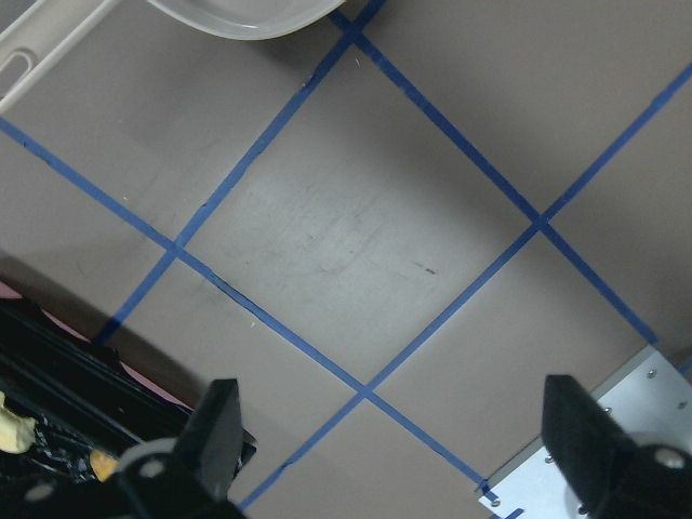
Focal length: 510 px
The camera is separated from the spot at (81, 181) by 42.5 cm.
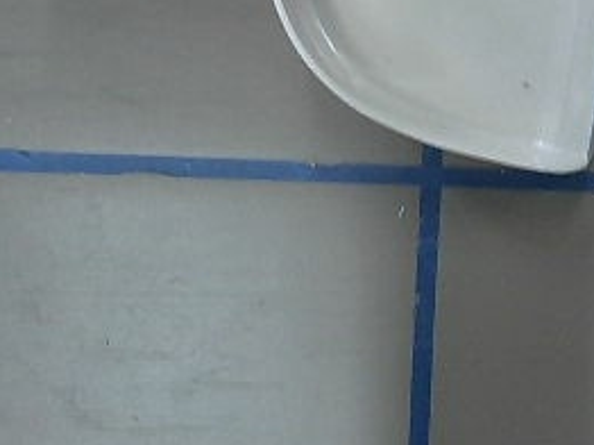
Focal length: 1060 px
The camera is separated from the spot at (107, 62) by 49.7 cm.
